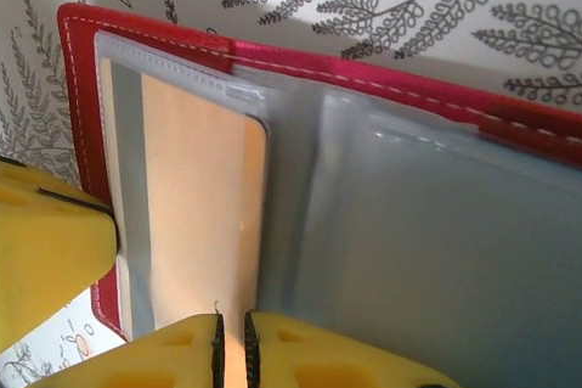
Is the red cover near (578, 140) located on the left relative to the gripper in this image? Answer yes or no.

No

